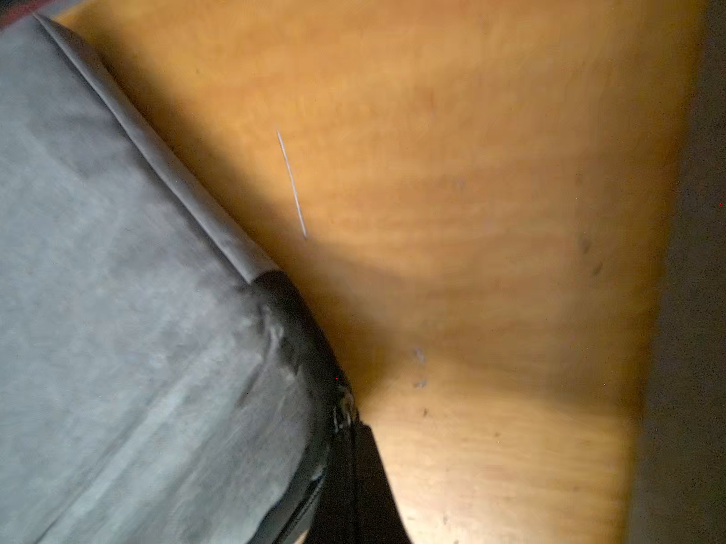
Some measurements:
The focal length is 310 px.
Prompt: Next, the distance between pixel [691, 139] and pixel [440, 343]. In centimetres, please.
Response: 10.2 centimeters

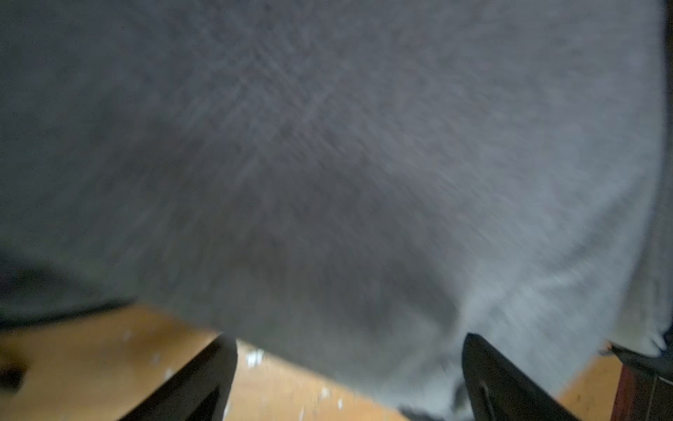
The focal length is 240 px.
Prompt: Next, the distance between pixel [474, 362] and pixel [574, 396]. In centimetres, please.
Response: 43.5 centimeters

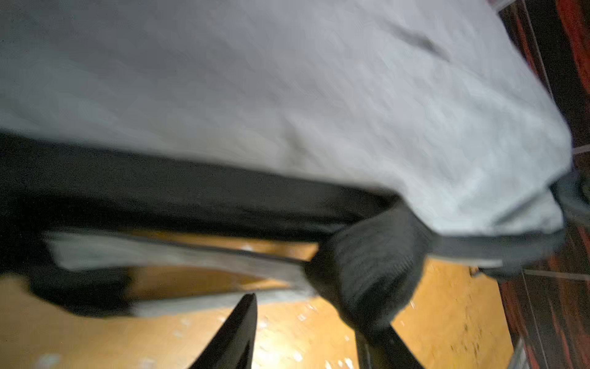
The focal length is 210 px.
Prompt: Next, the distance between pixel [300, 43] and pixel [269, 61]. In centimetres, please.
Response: 1.6 centimeters

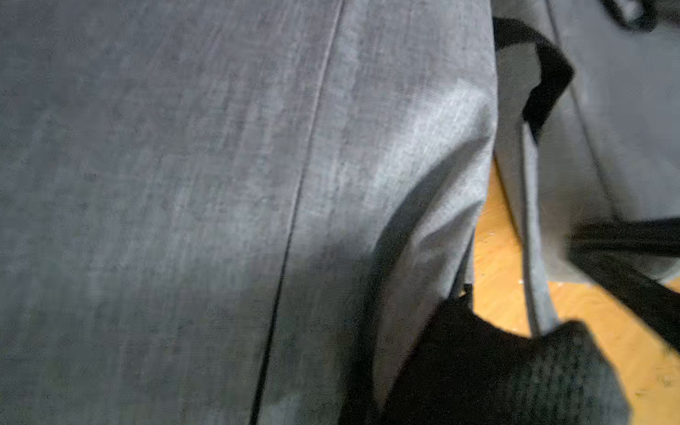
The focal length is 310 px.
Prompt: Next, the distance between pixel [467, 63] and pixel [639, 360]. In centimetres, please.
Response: 34.5 centimeters

